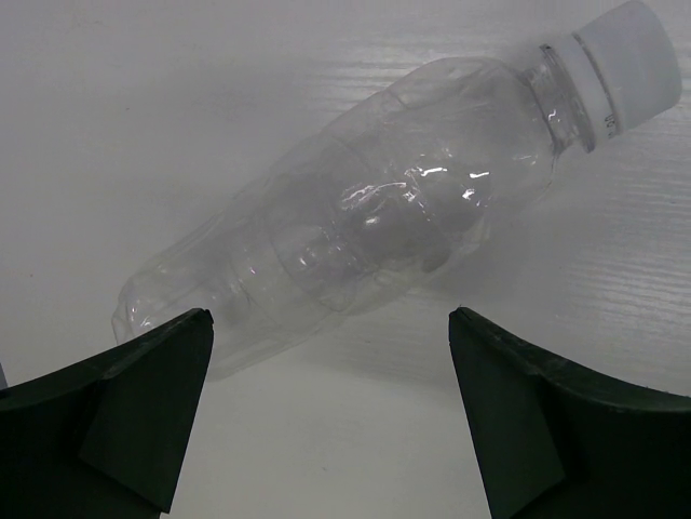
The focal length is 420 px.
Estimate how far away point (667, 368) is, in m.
0.17
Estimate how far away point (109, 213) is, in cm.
23.3
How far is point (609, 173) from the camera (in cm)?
15.0
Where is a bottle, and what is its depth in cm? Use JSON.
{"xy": [378, 204], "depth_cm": 17.0}
